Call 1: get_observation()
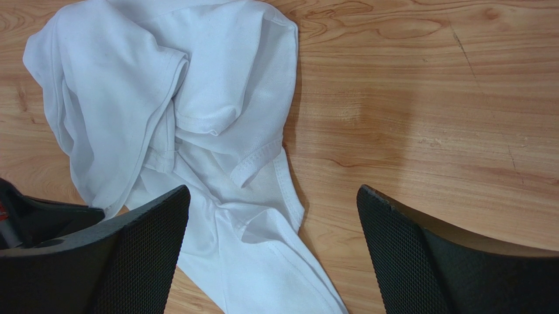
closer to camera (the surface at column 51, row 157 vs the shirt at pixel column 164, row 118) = the shirt at pixel column 164, row 118
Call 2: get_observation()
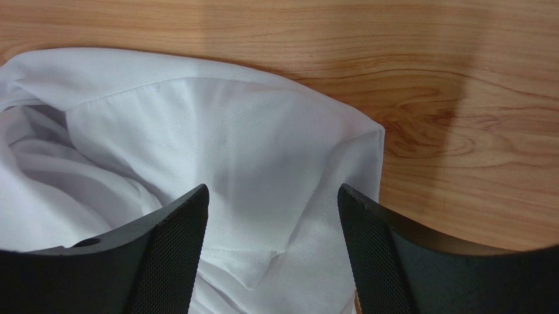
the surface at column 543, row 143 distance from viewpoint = 112 mm
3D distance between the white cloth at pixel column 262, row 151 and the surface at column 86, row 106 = 121 mm
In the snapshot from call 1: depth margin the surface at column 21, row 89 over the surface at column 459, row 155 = 155 mm
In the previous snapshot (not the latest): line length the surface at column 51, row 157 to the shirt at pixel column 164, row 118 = 225 mm
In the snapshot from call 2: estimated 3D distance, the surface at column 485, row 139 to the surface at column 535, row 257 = 97 mm
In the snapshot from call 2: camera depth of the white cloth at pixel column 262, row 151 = 146 mm
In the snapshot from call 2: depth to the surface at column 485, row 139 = 119 mm
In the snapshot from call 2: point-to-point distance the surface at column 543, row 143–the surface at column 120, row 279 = 155 mm
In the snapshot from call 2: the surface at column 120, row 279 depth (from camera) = 65 mm
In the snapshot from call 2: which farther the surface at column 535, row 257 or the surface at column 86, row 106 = the surface at column 86, row 106
